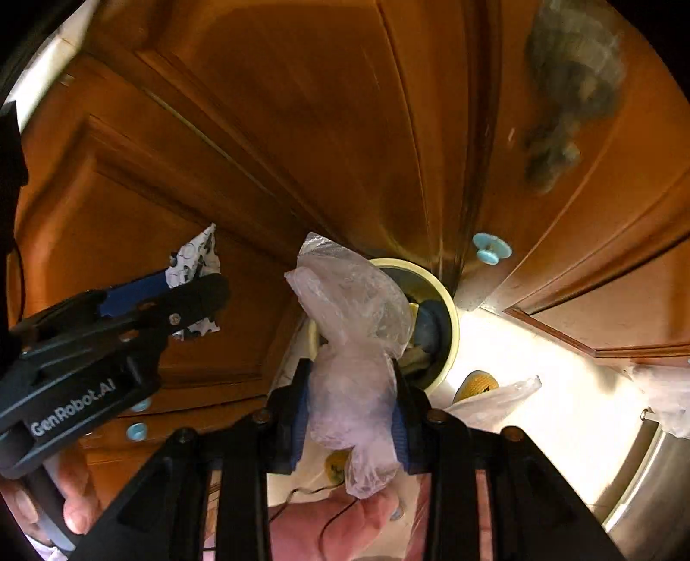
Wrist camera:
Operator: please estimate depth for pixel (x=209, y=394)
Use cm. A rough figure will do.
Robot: 42 centimeters
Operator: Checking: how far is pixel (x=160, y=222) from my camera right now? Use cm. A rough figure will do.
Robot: 24 centimeters
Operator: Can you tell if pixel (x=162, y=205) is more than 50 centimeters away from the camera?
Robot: no
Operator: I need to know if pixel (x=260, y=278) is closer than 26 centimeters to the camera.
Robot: no
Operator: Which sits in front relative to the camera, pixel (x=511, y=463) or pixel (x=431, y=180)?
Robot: pixel (x=511, y=463)
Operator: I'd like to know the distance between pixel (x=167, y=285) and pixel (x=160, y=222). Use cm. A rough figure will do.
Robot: 18 centimeters
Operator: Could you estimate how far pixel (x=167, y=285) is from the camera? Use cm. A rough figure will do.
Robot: 13 centimeters
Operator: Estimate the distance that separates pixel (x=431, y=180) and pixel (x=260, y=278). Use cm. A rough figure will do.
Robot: 36 centimeters
